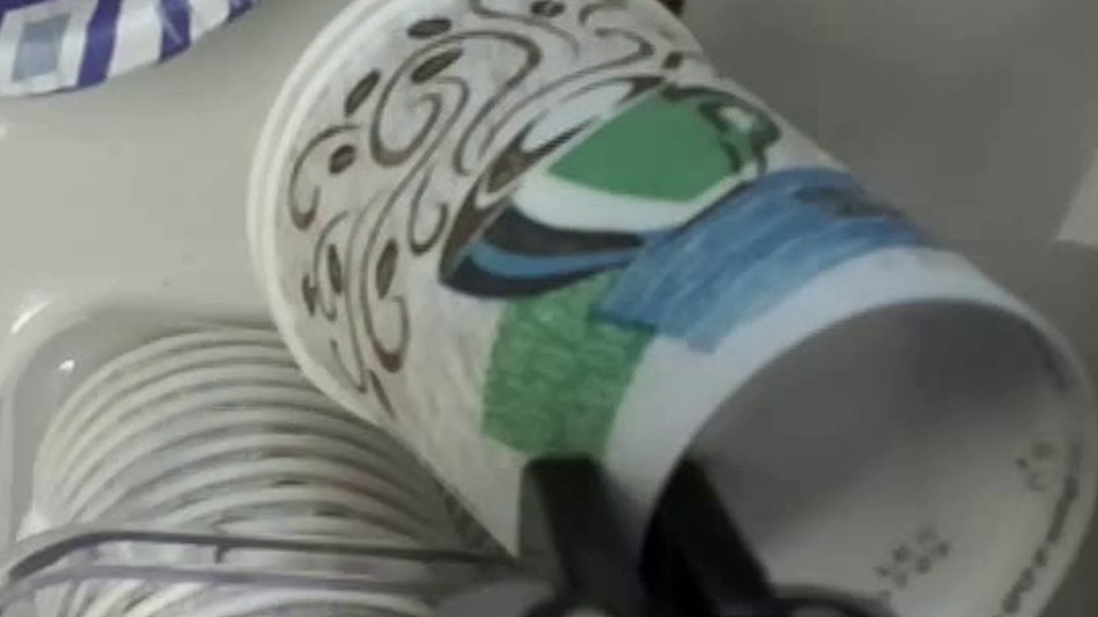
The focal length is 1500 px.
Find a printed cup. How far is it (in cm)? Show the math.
Position in the image: (585, 276)
Edge pixels: (502, 538), (820, 152)
Size in the image = √((820 - 502)² + (538 - 152)²) = 500 px
Real size ≈ 6.0 cm
Distance = focal length × real size / size in the image = 1500 × 6.0 / 500 = 18.0 cm
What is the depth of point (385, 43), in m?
0.23
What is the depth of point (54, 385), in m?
0.33
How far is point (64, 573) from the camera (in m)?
0.24
